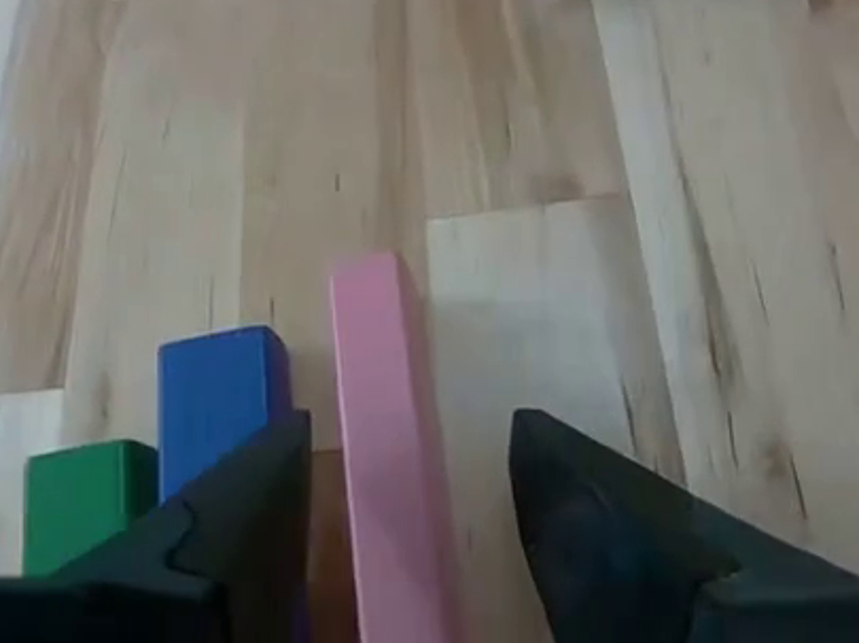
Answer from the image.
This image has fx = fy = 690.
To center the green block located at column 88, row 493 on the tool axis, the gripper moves 64 millimetres left and 23 millimetres down.
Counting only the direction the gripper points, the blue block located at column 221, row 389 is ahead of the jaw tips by 28 millimetres.
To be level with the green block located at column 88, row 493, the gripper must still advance 20 millimetres.
